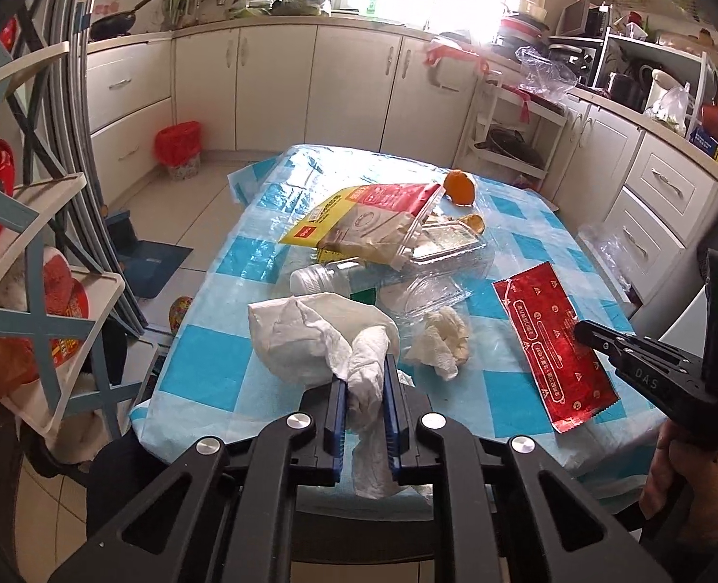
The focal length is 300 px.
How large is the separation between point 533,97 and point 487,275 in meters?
1.06

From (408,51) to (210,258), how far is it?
114.1 centimetres

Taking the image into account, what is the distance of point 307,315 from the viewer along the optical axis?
111 mm

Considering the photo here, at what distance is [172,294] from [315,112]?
1.00m

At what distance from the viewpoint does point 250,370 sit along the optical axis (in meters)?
0.18

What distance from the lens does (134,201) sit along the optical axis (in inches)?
39.87

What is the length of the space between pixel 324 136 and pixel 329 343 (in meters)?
1.38

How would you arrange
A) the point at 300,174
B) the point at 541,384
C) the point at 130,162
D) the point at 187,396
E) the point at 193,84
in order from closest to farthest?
the point at 187,396 → the point at 541,384 → the point at 300,174 → the point at 130,162 → the point at 193,84

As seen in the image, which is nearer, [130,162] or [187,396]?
[187,396]

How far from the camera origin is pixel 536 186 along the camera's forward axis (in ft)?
3.61

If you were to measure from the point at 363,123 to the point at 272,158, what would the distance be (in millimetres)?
891

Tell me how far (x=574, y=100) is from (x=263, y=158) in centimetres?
149.5

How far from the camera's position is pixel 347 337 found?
0.12 metres

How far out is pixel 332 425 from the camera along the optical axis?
0.249 ft

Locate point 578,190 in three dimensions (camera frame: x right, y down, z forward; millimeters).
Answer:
(843, -386, 859)

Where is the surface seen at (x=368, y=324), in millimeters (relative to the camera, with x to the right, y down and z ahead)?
(4, 14, 129)

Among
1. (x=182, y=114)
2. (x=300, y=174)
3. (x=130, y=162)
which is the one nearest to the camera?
(x=300, y=174)

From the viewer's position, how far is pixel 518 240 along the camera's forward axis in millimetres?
359

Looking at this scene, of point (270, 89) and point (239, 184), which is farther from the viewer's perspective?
point (270, 89)

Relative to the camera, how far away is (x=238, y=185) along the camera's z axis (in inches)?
20.39

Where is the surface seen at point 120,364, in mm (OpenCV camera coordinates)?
(-392, 121, 357)

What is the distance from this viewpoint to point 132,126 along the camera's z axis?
0.83 meters

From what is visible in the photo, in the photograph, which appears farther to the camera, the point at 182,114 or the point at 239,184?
the point at 182,114
